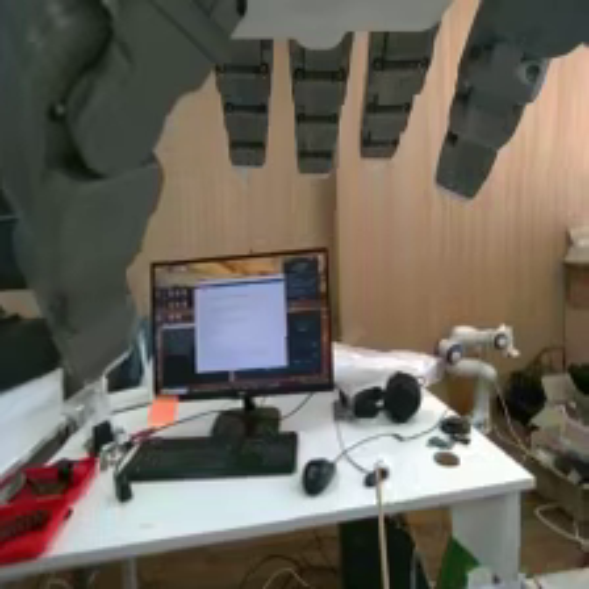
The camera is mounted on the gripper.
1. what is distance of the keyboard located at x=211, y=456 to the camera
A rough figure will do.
92 cm
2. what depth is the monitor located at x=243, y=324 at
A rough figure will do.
107 cm
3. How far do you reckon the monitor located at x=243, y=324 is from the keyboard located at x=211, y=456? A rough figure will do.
29 cm
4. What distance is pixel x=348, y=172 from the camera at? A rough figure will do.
244 cm
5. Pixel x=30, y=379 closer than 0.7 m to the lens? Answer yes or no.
no
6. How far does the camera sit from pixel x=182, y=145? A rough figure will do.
252 cm
